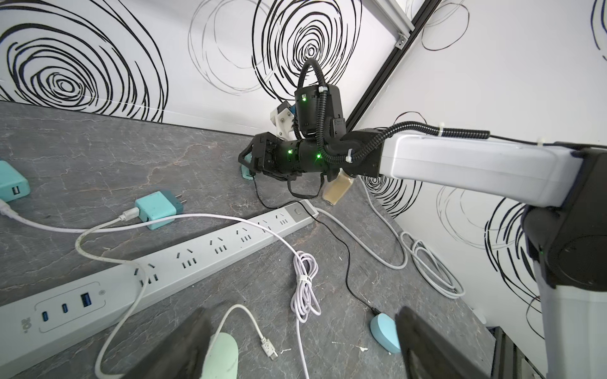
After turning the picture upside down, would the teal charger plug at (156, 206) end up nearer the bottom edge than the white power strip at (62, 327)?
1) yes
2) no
1) yes

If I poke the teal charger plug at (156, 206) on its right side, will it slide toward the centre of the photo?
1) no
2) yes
1) no

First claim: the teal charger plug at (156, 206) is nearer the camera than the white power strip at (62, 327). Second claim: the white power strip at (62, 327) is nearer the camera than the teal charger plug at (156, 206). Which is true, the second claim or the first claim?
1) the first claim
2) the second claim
2) the second claim

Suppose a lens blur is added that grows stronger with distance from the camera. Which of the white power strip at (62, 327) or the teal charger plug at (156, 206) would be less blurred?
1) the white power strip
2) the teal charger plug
1) the white power strip

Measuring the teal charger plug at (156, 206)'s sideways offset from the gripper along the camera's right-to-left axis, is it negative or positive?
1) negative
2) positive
2) positive

